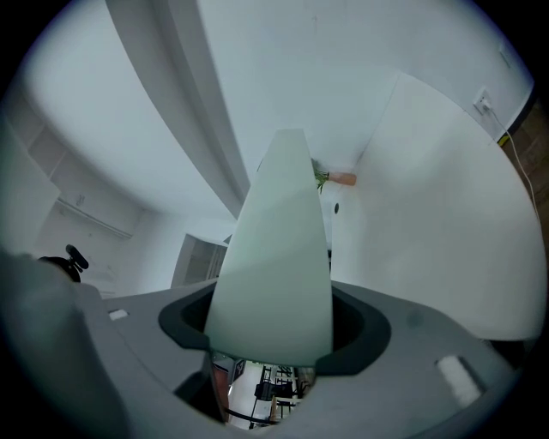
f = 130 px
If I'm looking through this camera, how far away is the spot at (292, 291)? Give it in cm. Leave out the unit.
7.6

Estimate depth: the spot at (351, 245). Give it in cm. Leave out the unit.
52.3

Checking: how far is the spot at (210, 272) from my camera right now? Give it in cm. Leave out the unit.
335.7

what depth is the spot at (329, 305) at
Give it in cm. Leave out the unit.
6.9

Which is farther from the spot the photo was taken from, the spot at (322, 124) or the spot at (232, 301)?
spot at (322, 124)

